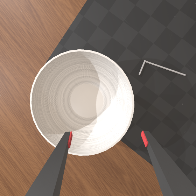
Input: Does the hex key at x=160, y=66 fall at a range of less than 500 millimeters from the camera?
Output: Yes.
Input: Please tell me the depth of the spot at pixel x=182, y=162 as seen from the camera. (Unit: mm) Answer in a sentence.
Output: From where the picture was taken, the spot at pixel x=182, y=162 is about 247 millimeters away.
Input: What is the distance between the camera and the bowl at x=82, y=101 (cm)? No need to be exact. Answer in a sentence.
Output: The estimated depth of the bowl at x=82, y=101 from the camera is 26 centimeters.
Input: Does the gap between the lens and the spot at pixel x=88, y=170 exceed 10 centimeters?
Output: Yes.
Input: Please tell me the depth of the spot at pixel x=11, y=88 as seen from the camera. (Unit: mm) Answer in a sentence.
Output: The camera is separated from the spot at pixel x=11, y=88 by 282 millimeters.
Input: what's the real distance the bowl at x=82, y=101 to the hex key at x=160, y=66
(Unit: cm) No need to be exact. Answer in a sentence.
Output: The real-world distance between the bowl at x=82, y=101 and the hex key at x=160, y=66 is approximately 17 centimeters.
